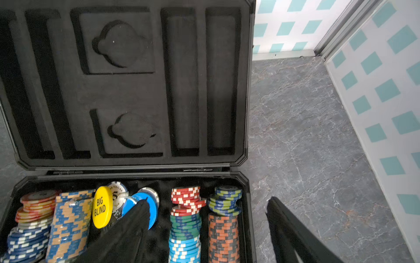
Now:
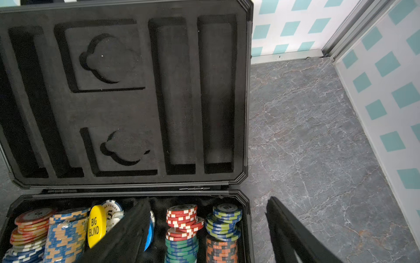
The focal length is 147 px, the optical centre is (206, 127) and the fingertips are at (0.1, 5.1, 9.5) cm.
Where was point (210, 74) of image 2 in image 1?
[215, 63]
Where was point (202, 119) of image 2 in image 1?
[207, 104]
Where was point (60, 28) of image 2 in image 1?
[75, 13]
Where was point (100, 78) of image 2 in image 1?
[111, 62]
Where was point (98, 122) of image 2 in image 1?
[108, 104]
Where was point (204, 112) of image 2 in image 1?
[208, 98]
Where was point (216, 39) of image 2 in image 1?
[221, 31]
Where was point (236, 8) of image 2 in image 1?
[240, 2]
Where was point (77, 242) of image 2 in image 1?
[84, 220]
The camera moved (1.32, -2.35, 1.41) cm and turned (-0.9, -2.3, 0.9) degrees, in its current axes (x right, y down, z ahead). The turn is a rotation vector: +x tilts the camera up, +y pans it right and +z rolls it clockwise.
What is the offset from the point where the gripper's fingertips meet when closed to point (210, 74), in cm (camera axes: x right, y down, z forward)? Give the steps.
In image 1: (215, 63)
Lens distortion: small, but non-square pixels can throw off triangulation
Depth ≈ 18.1 cm
Right of the camera ≈ 0.6 cm
Down from the camera ≈ -6.1 cm
From the fingertips = (right, down, depth) − fingertips = (0.6, -6.1, 18.1) − (0.1, 5.1, 9.5) = (0.5, -11.2, 8.6) cm
Between the fingers? no
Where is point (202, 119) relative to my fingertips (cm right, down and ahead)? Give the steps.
In image 1: (207, 104)
Lens distortion: small, but non-square pixels can throw off triangulation
Depth ≈ 18.9 cm
Right of the camera = (x − centre x) × depth ÷ focal length = (202 − 206) × 18.9 ÷ 147 = -0.5 cm
Down from the camera = (y − centre y) × depth ÷ focal length = (119 − 127) × 18.9 ÷ 147 = -1.0 cm
From the fingertips = (right, down, depth) − fingertips = (-0.5, -1.0, 18.9) − (0.1, 5.1, 9.5) = (-0.6, -6.1, 9.4) cm
Between the fingers? no
